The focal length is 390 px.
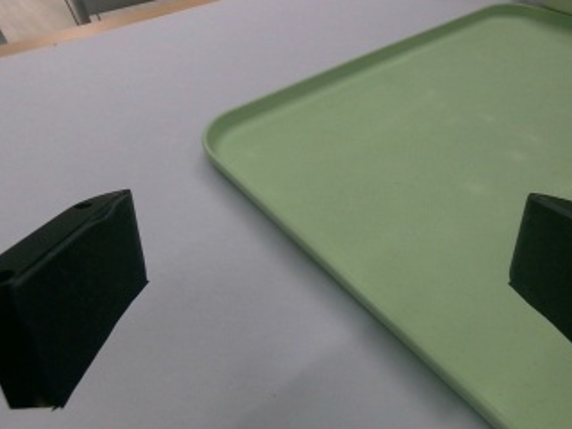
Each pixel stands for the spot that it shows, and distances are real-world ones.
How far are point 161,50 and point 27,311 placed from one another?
1.186 ft

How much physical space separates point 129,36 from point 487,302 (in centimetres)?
40.4

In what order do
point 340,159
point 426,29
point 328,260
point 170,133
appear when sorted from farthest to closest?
point 426,29 > point 170,133 > point 340,159 > point 328,260

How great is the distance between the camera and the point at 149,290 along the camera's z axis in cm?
17.9

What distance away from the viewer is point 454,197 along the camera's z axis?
210 mm

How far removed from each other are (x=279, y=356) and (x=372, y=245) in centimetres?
7.1

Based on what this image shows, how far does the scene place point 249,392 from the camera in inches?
5.70

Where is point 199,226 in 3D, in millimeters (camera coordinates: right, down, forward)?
(-45, 6, 206)

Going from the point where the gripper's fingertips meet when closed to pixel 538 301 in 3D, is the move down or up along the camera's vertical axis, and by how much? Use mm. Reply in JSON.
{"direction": "down", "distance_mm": 18}

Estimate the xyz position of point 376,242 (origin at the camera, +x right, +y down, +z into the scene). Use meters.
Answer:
(0.045, 0.014, 0.190)

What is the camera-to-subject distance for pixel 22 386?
6.3cm

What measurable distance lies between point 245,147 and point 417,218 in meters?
0.116

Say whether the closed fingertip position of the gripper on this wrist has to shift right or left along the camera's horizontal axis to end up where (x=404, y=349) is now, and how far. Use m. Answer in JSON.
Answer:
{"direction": "right", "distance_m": 0.034}

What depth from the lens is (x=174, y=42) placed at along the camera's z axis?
382mm

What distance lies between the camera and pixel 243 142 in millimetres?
254

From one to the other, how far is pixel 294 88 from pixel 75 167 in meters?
0.155

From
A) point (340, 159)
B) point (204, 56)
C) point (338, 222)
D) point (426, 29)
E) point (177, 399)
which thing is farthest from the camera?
point (426, 29)

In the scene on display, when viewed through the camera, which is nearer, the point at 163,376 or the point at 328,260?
the point at 163,376

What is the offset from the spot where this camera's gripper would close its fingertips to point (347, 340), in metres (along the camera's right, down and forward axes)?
(0.011, 0.049, 0.046)

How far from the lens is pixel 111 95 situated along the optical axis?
31.0 cm

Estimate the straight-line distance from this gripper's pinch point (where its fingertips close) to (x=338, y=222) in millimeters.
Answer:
91

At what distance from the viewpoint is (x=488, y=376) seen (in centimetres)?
14.3

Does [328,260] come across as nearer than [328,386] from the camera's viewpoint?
No

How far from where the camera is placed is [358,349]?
0.154 metres

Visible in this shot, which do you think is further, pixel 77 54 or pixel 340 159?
pixel 77 54

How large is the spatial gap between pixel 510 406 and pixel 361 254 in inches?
3.28

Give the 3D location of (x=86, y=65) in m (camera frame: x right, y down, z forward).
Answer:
(-0.177, -0.133, 0.351)
